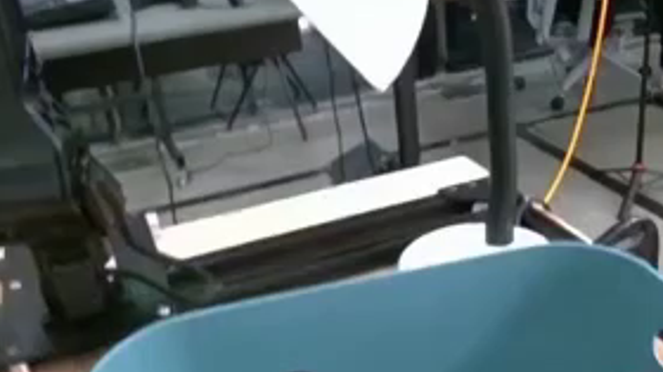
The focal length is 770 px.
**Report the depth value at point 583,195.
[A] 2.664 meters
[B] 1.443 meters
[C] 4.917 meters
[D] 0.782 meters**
A

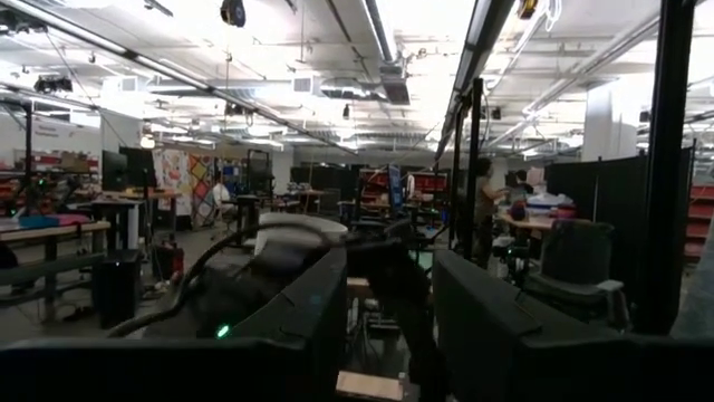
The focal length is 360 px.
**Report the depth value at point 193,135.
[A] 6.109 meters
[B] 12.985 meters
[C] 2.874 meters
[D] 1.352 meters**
A

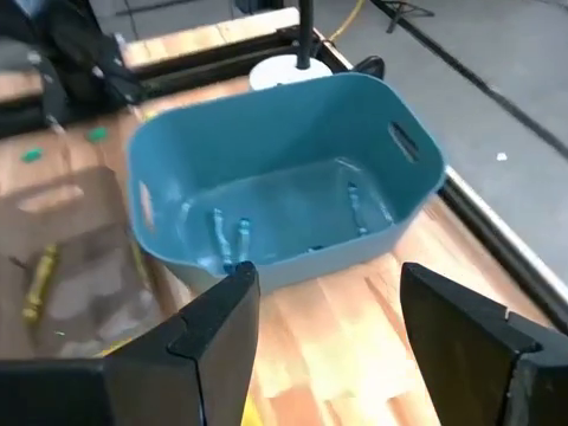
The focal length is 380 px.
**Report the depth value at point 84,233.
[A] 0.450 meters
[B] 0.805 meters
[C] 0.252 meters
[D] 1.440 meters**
A

